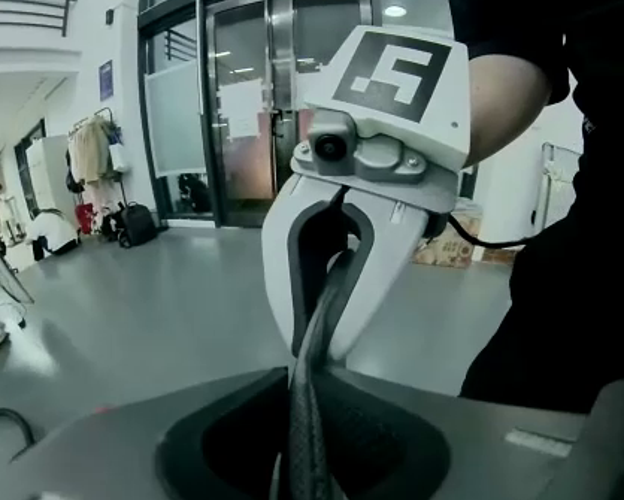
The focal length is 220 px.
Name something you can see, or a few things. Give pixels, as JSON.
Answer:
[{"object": "bag", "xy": [321, 329]}]

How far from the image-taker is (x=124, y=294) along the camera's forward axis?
4.402ft

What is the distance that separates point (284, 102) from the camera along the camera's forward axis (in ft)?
6.21

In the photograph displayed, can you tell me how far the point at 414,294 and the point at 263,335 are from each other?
100.4 cm

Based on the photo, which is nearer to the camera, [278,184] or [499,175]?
[499,175]

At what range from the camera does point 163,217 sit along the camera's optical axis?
2661 millimetres

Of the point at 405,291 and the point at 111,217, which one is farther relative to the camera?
the point at 111,217

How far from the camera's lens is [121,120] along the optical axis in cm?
189.6

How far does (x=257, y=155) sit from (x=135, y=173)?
1559mm

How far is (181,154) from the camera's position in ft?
7.62

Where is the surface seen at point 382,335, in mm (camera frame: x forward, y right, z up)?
(1138, 383, -452)

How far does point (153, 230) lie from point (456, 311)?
299.2cm

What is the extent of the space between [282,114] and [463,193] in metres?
1.80

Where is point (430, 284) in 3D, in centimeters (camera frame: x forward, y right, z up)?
(153.3, 86.1, -24.2)

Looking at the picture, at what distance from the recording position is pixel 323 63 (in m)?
1.68

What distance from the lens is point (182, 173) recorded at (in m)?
2.48

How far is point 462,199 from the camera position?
1725mm

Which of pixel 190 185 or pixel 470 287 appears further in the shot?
pixel 190 185
